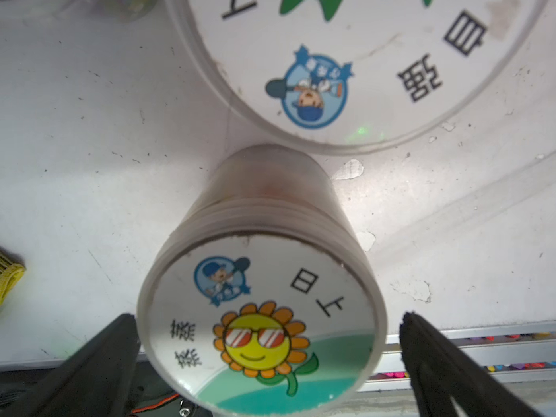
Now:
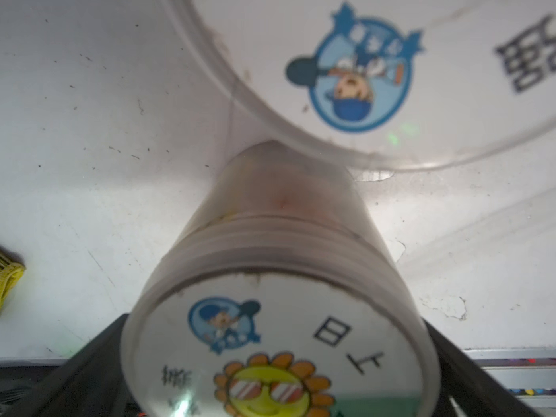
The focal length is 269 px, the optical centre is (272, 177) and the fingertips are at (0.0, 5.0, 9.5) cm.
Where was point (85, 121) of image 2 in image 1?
[91, 129]
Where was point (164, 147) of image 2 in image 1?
[162, 152]
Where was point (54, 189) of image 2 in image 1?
[58, 191]
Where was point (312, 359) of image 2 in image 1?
[290, 306]
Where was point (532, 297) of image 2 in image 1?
[484, 278]
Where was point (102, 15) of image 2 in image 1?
[111, 38]
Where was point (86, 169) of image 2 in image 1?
[90, 172]
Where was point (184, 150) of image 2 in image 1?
[180, 154]
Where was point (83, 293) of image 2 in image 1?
[81, 292]
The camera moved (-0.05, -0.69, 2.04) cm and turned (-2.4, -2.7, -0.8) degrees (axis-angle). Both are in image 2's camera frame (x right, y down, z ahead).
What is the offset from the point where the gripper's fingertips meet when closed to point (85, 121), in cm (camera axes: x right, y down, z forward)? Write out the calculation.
In image 1: (91, 129)
Lens distortion: small
With the camera's turn undone = (91, 129) rotated by (2.4, 2.7, 0.8) degrees = (108, 117)
Disparity in x = 108 − 85 = 23 px
Pixels from centre = 108 − 272 = -164 px
Depth = (focal length × move right − pixels from centre × move ahead) ÷ disparity = (269 × (-0.05) − (-164) × 2.04) ÷ 23 = (-13.45 − (-334.56)) ÷ 23 = 321.11 ÷ 23 = 14.0 cm
Right of the camera = (x − centre x) × depth ÷ focal length = (85 − 272) × 14.0 ÷ 269 = -9.7 cm
Down from the camera = (y − centre y) × depth ÷ focal length = (121 − 177) × 14.0 ÷ 269 = -2.9 cm
From the fingertips = (right, down, depth) − fingertips = (-9.7, -2.9, 14.0) − (0.0, 5.0, 9.5) = (-9.7, -7.9, 4.5) cm
Would the fingertips close on that exact spot? no
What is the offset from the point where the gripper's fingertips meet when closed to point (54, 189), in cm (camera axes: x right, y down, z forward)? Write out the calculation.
In image 1: (58, 191)
Lens distortion: small
With the camera's turn undone = (58, 191) rotated by (2.4, 2.7, 0.8) degrees = (78, 177)
Disparity in x = 78 − 54 = 24 px
Pixels from centre = 78 − 272 = -194 px
Depth = (focal length × move right − pixels from centre × move ahead) ÷ disparity = (269 × (-0.05) − (-194) × 2.04) ÷ 24 = (-13.45 − (-395.76)) ÷ 24 = 382.31 ÷ 24 = 15.9 cm
Right of the camera = (x − centre x) × depth ÷ focal length = (54 − 272) × 15.9 ÷ 269 = -12.9 cm
Down from the camera = (y − centre y) × depth ÷ focal length = (189 − 177) × 15.9 ÷ 269 = 0.7 cm
From the fingertips = (right, down, depth) − fingertips = (-12.9, 0.7, 15.9) − (0.0, 5.0, 9.5) = (-12.9, -4.3, 6.4) cm
Would the fingertips close on that exact spot? no
